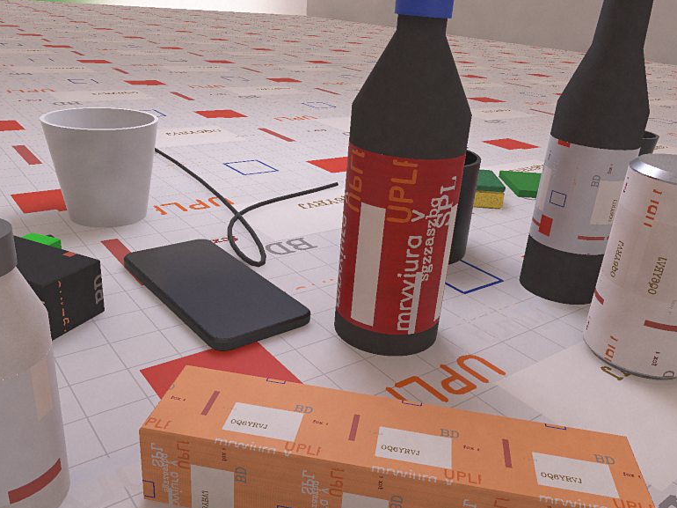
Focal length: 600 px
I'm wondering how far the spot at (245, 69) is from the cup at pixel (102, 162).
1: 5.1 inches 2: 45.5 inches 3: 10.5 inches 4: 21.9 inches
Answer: 2
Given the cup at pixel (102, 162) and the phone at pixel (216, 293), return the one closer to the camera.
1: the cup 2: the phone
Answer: 2
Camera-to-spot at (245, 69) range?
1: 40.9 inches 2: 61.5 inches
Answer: 2
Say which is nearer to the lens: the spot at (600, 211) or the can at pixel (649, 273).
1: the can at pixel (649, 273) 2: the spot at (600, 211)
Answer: 1
